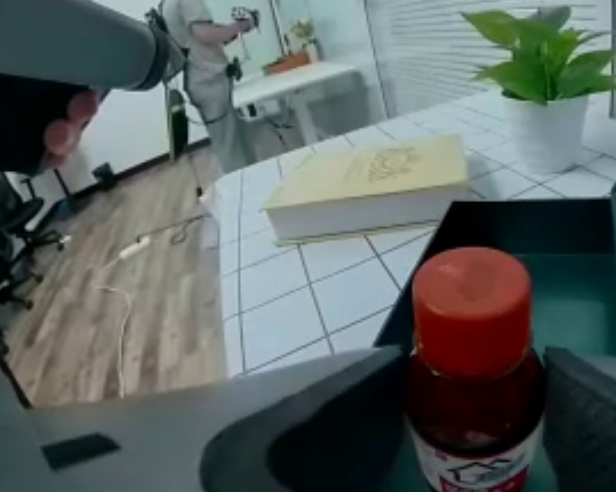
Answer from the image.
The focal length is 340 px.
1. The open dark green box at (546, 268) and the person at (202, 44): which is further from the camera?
Looks like the person.
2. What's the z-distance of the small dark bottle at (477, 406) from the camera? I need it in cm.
Roughly 9.5 cm from the viewpoint.
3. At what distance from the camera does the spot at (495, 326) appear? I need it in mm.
The camera is 84 mm from the spot at (495, 326).
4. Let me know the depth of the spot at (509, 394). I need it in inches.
Looks like 3.6 in.
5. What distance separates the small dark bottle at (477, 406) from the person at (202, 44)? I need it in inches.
It's about 84.6 in.
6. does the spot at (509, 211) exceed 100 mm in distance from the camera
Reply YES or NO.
YES.
